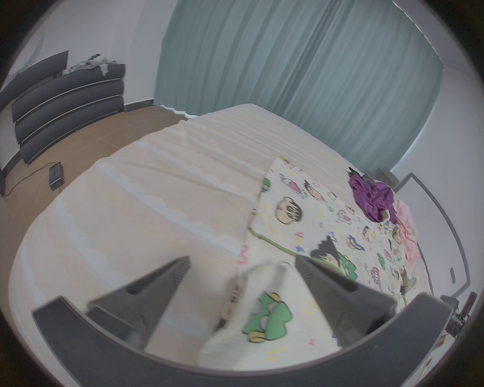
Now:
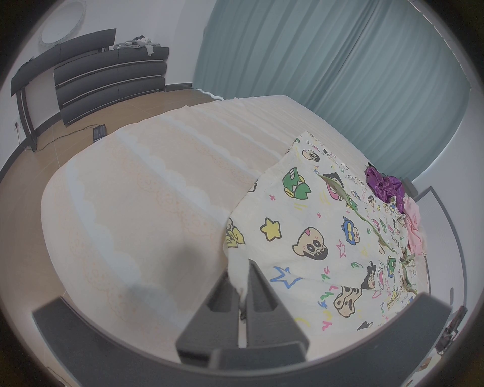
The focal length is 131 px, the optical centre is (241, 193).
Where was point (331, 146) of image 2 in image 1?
[309, 163]
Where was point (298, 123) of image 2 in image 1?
[267, 141]
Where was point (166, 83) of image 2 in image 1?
[125, 103]
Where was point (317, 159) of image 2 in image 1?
[297, 215]
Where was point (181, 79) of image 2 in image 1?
[142, 97]
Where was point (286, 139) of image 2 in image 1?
[248, 186]
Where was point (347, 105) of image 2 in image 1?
[317, 105]
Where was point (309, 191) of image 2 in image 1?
[283, 322]
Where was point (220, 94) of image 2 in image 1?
[182, 108]
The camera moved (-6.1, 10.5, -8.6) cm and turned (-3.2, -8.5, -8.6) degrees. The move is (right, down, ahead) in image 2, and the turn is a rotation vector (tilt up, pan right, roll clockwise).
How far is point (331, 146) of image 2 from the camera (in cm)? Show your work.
Match in image 1: (309, 163)
Lens distortion: too large to triangulate
Depth ≈ 42.2 cm
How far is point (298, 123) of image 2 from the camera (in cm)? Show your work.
Match in image 1: (267, 141)
Lens distortion: too large to triangulate
Depth ≈ 42.4 cm
